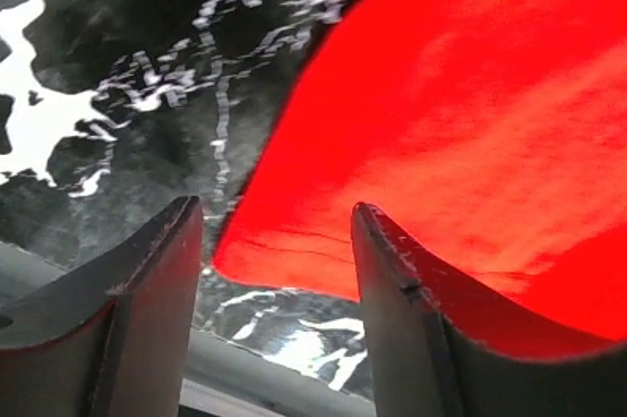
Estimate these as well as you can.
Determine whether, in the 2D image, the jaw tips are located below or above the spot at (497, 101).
below

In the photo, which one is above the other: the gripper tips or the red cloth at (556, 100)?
the red cloth at (556, 100)

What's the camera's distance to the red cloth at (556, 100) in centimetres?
approximately 16.1 cm

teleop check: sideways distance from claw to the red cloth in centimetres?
7.4 cm to the right

